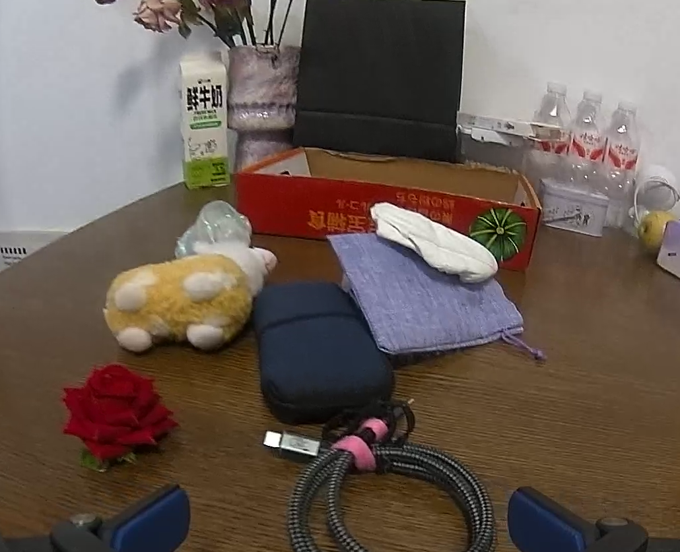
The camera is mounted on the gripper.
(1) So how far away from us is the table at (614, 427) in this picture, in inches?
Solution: Around 10.4 inches.
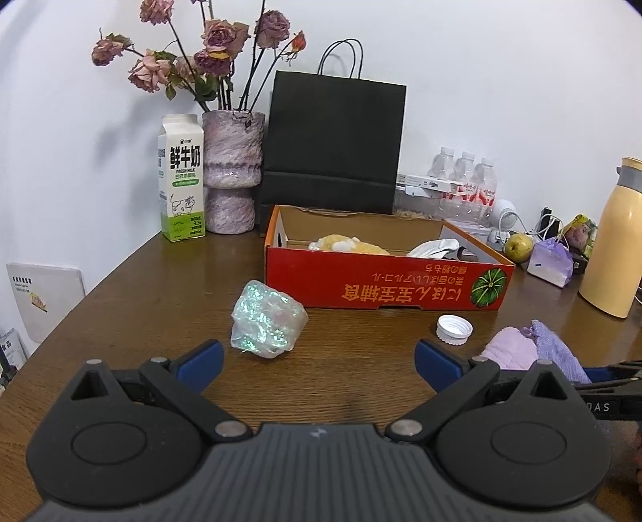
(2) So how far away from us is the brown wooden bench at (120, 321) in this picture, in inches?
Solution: Around 10.7 inches.
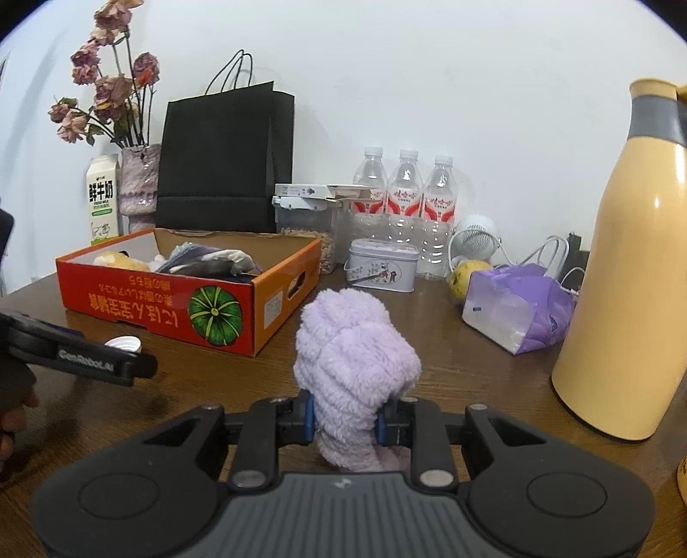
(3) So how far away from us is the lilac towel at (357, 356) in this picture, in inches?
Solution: Around 4.0 inches.
